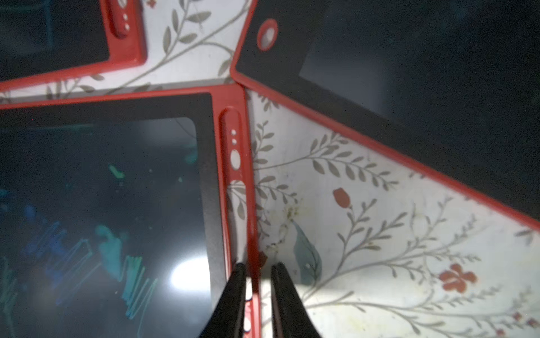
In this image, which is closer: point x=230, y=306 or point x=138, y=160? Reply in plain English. I'd say point x=230, y=306.
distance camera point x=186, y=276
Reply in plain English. 10.0 cm from the camera.
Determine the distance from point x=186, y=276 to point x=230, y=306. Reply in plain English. My estimate is 4.4 cm.
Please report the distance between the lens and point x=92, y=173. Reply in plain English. Point x=92, y=173 sits about 9.5 cm away.
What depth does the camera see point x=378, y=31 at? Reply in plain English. About 7.3 cm from the camera.
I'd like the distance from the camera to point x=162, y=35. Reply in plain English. Depth: 8.4 cm.
